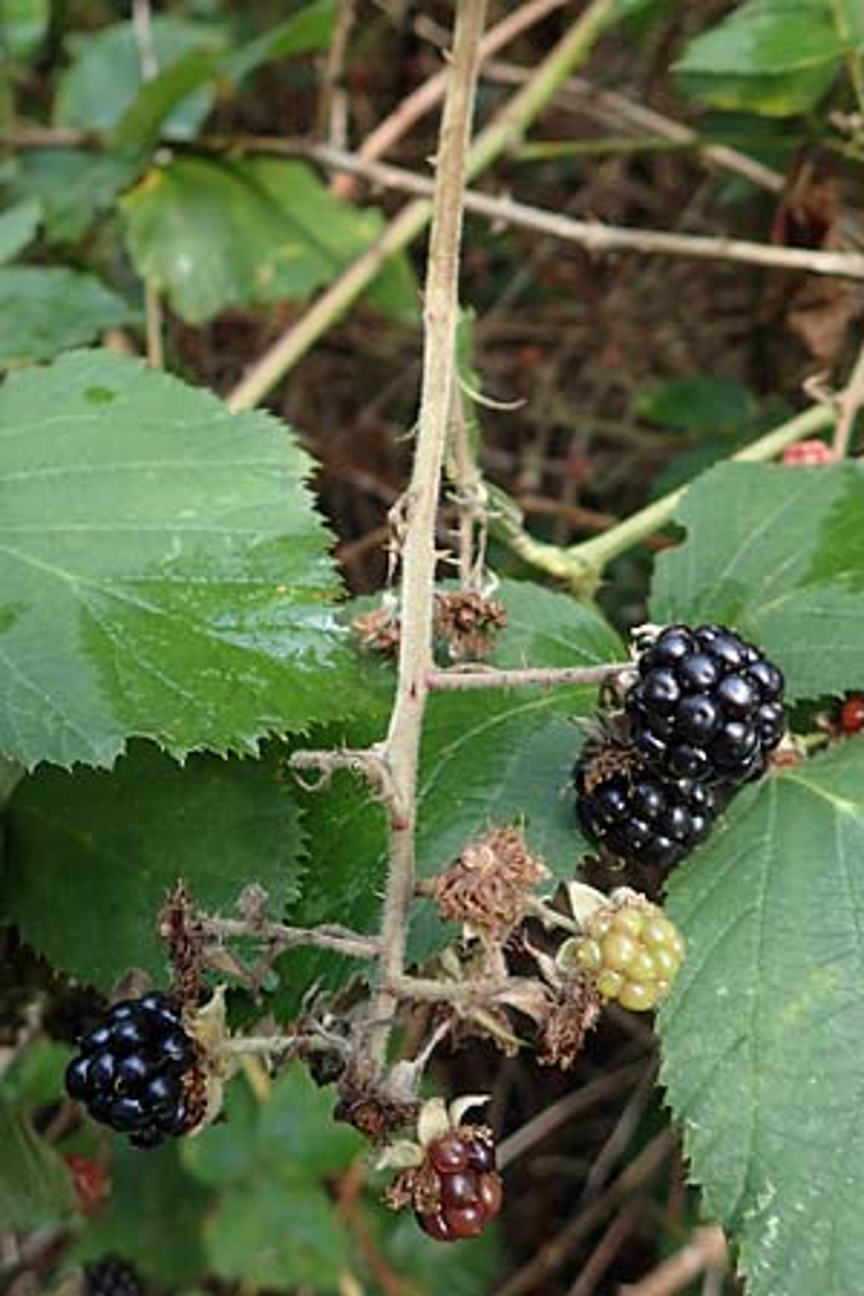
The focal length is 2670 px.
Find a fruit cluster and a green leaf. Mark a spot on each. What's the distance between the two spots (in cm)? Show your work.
Fruit cluster: at (681, 744), depth: about 29.6 cm
Green leaf: at (462, 776), depth: about 32.4 cm
Offset across the image: about 2.4 cm
Depth offset = 32.4 - 29.6 = 2.8 cm
Total distance = sqrt(offset across the image^2 + depth offset^2) = sqrt(2.4^2 + 2.8^2) = 3.7 cm
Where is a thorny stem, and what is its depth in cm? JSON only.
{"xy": [522, 678], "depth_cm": 29.9}
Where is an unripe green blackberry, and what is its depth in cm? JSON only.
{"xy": [629, 951], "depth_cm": 28.0}
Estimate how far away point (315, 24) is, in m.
0.524
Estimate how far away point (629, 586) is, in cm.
51.4
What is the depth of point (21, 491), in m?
0.345
